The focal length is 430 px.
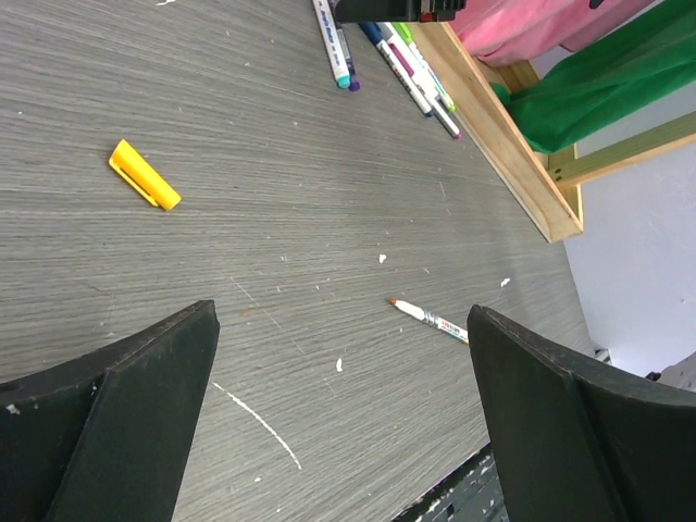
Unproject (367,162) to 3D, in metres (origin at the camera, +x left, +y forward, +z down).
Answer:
(-0.017, 0.387, -0.091)

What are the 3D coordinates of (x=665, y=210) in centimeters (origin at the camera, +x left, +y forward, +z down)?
(-52.3, 69.5, -8.6)

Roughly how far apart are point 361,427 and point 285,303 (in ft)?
0.346

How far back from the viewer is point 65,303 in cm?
19.3

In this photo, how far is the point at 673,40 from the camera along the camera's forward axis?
0.488m

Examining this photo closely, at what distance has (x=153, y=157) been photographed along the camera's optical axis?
9.52 inches

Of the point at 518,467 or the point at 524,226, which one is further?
the point at 524,226

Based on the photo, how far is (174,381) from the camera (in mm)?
111

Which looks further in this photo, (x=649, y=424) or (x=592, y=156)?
(x=592, y=156)

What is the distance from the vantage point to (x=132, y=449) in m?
0.090

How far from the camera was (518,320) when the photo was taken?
531 millimetres

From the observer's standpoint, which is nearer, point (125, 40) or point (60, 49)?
point (60, 49)

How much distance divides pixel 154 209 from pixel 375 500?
24.0 centimetres

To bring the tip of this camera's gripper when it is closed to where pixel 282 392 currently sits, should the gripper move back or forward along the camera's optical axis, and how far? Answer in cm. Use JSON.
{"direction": "forward", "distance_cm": 11.4}

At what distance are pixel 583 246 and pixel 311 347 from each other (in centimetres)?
68.1

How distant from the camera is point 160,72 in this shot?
25.9 centimetres

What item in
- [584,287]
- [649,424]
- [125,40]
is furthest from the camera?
[584,287]

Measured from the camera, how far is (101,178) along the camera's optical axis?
218 millimetres

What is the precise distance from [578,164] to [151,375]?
77.4 cm

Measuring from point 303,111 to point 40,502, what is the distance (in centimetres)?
32.0

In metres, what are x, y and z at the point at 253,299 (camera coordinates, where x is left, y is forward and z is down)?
(0.059, 0.265, 0.023)

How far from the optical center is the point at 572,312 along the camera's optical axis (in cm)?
68.5

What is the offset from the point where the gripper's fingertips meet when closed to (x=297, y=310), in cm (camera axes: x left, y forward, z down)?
(3.2, 13.8, 1.5)

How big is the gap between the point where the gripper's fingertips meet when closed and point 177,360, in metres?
0.057

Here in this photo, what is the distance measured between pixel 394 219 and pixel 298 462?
0.736ft

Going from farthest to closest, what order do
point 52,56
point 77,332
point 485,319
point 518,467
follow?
point 52,56, point 77,332, point 485,319, point 518,467

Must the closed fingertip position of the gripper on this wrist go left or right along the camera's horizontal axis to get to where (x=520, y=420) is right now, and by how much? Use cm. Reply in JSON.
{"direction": "right", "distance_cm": 4.5}
